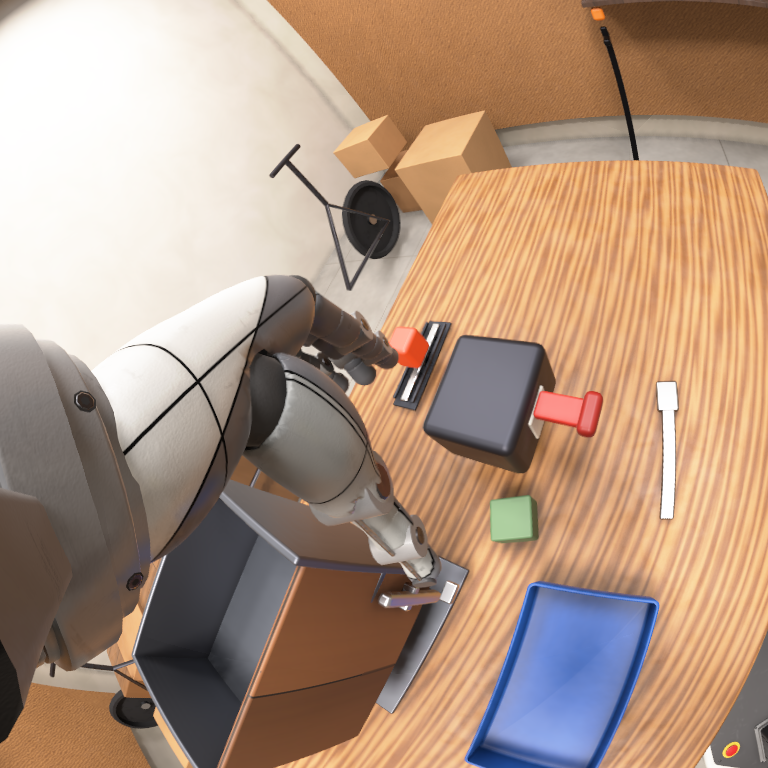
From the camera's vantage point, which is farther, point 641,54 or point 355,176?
point 355,176

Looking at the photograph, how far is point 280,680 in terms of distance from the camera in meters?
0.212

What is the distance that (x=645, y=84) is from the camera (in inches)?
44.00

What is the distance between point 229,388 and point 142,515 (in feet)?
0.103

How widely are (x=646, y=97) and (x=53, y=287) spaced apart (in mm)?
3232

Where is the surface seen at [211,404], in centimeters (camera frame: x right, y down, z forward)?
(-3.3, 0.4, 6.5)

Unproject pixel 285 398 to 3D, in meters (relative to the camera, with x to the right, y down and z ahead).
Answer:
(-0.024, 0.004, 0.087)

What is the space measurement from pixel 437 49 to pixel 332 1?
2.361 feet

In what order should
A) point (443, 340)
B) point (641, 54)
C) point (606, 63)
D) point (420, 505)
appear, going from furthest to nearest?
point (606, 63), point (641, 54), point (443, 340), point (420, 505)

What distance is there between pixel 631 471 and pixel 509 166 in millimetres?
2128

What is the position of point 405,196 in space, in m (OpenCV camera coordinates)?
(0.139, -1.210, 2.169)

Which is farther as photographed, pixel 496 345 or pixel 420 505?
pixel 420 505

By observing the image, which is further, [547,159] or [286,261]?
[286,261]

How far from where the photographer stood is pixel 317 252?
250.6 centimetres

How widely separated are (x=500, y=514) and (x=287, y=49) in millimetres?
3061

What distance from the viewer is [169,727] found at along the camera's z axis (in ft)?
0.648

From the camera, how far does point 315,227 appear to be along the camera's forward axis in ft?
8.033

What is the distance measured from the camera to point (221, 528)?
35.4 centimetres

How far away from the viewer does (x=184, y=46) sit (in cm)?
135.3

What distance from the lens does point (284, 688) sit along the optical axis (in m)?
0.215

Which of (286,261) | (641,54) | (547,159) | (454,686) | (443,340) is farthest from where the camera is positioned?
(286,261)

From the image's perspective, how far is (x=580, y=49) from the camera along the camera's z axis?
1141mm

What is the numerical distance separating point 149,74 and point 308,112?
3.955 feet
